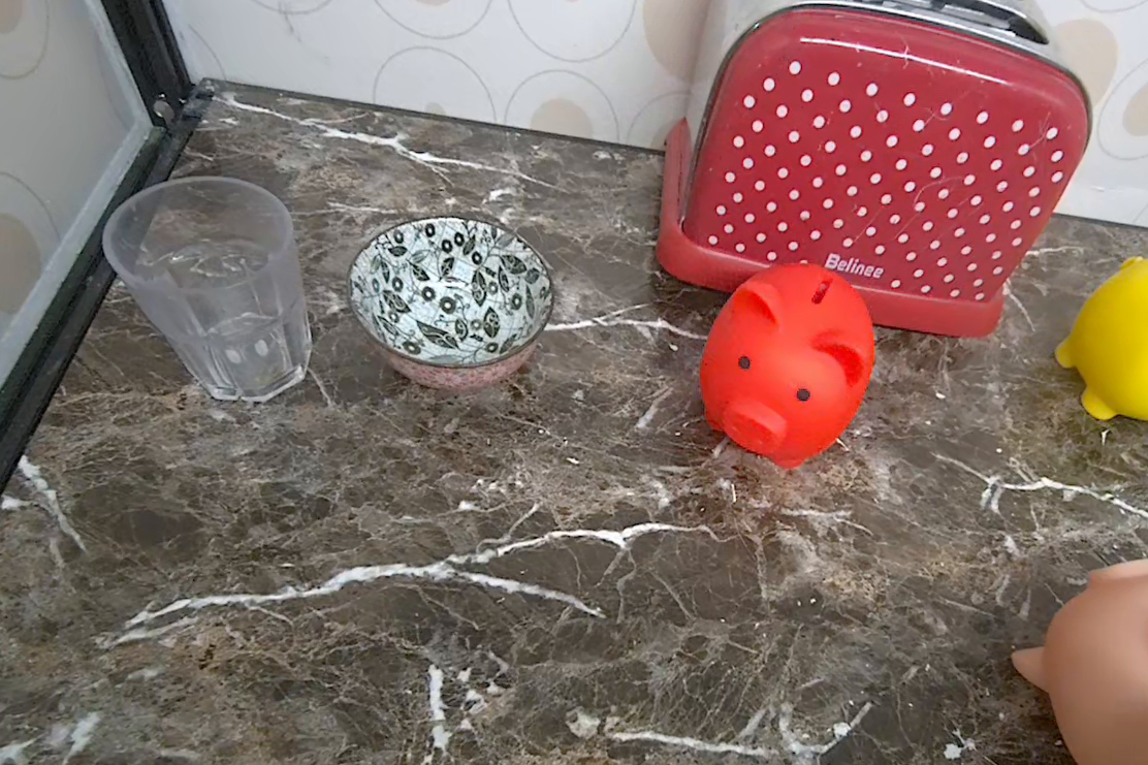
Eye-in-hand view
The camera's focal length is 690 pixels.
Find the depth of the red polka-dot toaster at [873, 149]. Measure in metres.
It's roughly 0.440 m from the lens.

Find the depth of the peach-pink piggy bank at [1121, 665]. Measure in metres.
It's roughly 0.334 m from the lens.

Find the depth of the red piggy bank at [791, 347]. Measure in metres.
It's roughly 0.385 m from the lens.

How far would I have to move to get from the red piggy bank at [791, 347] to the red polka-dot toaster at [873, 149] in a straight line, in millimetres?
About 152 mm.

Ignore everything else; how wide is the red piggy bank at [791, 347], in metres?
Just about 0.095 m.

